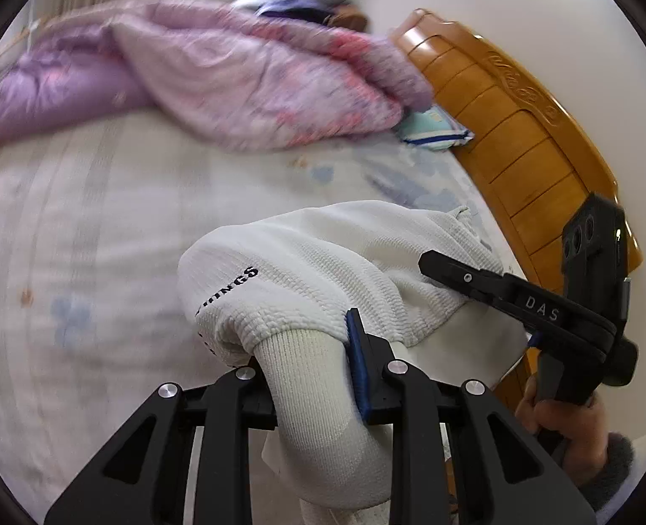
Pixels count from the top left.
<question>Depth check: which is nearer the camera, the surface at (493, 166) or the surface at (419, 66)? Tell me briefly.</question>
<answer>The surface at (493, 166) is nearer.</answer>
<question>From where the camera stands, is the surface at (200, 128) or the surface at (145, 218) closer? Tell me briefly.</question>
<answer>The surface at (145, 218) is in front.</answer>
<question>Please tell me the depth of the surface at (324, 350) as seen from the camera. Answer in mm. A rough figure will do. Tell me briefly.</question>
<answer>Estimated at 92 mm.</answer>
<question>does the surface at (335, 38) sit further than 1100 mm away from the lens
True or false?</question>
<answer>false</answer>
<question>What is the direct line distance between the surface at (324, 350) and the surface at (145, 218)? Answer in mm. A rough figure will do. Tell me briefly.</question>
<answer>approx 419 mm</answer>
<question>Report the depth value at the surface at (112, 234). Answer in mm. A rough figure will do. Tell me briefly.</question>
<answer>About 320 mm.</answer>
